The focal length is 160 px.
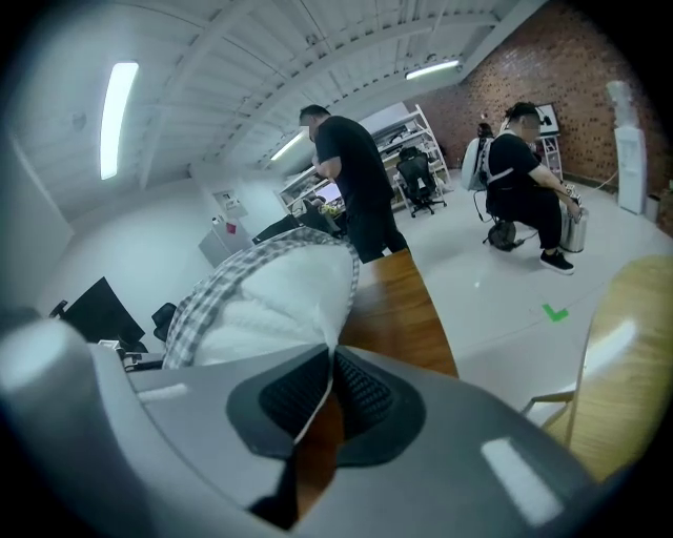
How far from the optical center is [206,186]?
7.063 ft

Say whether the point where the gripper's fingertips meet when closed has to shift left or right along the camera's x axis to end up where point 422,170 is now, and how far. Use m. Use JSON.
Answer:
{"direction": "right", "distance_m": 1.284}

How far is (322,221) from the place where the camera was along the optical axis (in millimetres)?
2394

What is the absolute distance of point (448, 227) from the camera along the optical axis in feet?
5.738

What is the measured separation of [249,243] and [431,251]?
2.307m

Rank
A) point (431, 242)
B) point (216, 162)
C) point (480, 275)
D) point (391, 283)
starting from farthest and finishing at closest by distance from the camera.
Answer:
point (216, 162) → point (431, 242) → point (480, 275) → point (391, 283)

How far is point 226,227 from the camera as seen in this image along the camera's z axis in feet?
6.010

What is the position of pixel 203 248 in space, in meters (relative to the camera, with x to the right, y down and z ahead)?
(-1.816, -0.224, 1.809)

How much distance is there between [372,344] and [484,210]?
7.985ft

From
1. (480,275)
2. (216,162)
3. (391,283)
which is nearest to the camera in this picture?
(391,283)

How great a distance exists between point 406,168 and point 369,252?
203.6cm

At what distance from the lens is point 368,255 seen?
3.068ft

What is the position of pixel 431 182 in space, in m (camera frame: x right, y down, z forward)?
(1.465, -1.290, 2.142)

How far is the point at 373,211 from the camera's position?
0.891 m

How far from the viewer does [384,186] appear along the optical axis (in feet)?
2.819

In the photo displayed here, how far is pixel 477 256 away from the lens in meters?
1.121

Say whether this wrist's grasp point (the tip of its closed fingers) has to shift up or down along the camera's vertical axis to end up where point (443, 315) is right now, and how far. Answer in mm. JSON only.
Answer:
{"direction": "down", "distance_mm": 275}

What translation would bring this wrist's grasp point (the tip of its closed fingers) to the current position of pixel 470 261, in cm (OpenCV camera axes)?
(113.2, -8.6, 103.1)

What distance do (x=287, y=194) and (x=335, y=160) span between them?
3584 millimetres

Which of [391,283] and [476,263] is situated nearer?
[391,283]

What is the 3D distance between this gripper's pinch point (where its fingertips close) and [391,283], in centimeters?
26.7

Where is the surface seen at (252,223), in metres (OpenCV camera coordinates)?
(-1.582, -0.781, 2.766)

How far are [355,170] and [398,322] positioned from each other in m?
0.832

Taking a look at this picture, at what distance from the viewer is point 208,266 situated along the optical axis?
189.2 centimetres

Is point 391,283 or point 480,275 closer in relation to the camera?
point 391,283

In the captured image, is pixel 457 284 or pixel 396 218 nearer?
pixel 457 284

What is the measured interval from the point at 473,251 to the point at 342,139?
1.404 metres
